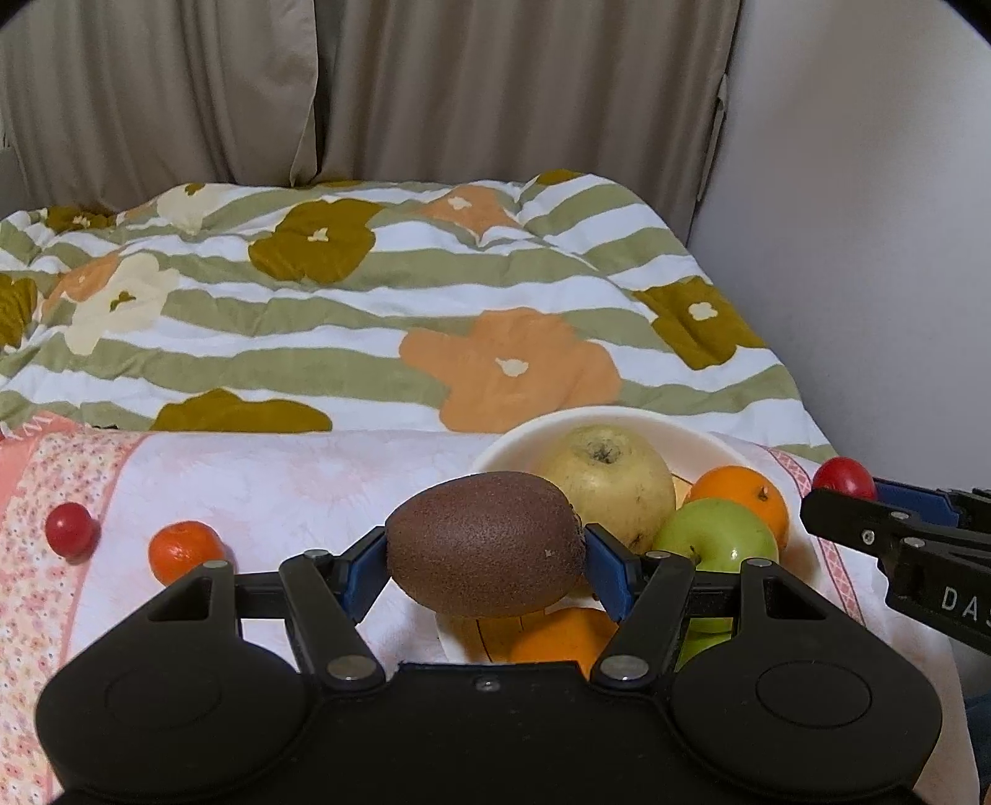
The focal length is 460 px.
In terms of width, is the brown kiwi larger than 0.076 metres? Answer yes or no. no
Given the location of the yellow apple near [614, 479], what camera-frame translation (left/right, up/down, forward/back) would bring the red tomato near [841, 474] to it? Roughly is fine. left by 0.09 metres, then down by 0.00 metres, then forward by 0.04 metres
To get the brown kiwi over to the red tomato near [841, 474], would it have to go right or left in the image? right
